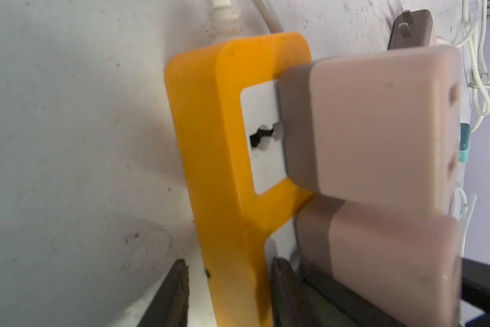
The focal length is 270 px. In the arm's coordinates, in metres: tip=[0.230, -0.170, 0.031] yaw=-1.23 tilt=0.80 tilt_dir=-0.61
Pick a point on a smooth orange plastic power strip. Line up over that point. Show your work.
Smooth orange plastic power strip: pixel (207, 75)
Where the gripper would land: (229, 278)
Gap right in the picture ~ -0.013 m
Gap up in the picture ~ 0.065 m
Picture right, in the arm's axes = (cos(yaw), sin(yaw)) = (cos(-1.23), sin(-1.23)) = (0.334, -0.942)
Picture up, in the arm's axes = (-sin(yaw), cos(yaw)) = (0.942, 0.334)
Move = gap right * picture right + gap up * picture up = -0.013 * (0.334, -0.942) + 0.065 * (0.942, 0.334) = (0.057, 0.034) m
Target = tip + move = (0.230, -0.170) + (0.057, 0.034) = (0.287, -0.136) m
Distance to move = sqrt(0.057**2 + 0.034**2) = 0.066 m
Lined up before moving (within 0.02 m)? 0.066 >= 0.02, so no
